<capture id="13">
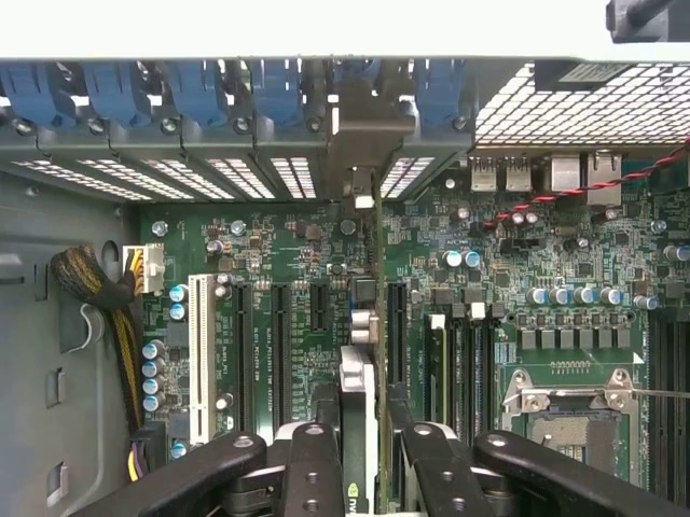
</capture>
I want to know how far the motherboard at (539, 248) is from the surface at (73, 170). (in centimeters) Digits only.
21.5

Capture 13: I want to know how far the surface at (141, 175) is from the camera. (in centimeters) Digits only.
15.3

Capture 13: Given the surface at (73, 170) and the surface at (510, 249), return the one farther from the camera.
surface at (510, 249)

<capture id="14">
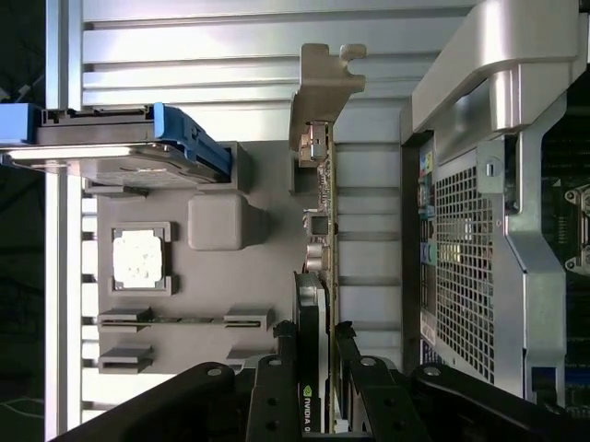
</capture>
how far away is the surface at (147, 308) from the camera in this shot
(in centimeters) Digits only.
32.4

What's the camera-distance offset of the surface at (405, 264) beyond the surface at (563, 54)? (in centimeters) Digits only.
15.3

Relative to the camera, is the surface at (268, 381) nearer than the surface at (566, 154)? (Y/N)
Y

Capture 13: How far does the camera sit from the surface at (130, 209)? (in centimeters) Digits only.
22.2

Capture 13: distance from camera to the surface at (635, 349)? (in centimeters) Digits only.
22.8

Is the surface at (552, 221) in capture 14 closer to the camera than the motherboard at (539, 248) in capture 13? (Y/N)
N

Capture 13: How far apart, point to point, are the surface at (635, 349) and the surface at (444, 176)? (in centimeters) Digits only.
14.1

